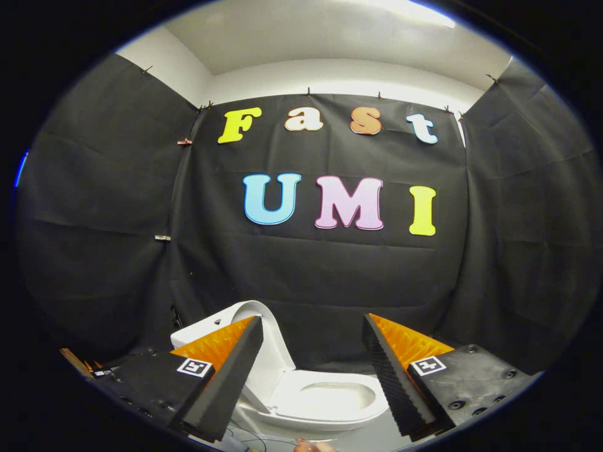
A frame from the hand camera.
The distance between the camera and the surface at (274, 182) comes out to 107.6 cm.
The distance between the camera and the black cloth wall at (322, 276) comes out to 94.6 cm.
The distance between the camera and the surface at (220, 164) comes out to 114.1 cm.
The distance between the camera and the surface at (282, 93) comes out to 129.3 cm.
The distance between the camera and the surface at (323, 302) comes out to 92.5 cm.
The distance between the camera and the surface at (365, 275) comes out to 91.9 cm.
